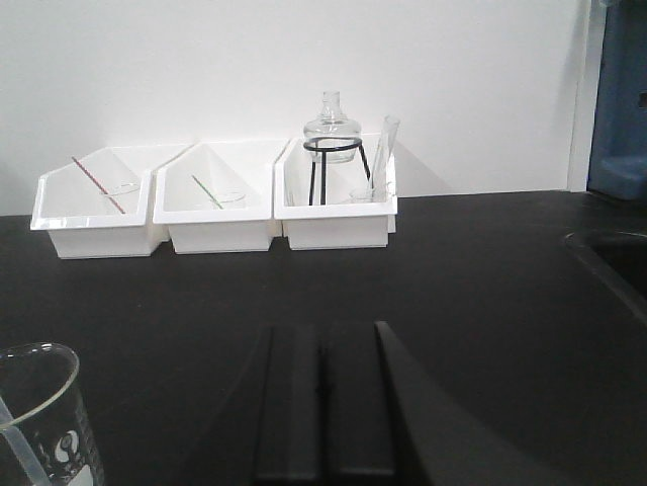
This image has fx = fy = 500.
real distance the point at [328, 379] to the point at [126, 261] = 623 mm
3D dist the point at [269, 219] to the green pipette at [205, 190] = 190 mm
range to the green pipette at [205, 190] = 766 mm
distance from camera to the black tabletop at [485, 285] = 533 mm
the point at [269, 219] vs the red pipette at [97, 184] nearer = The point at [269, 219]
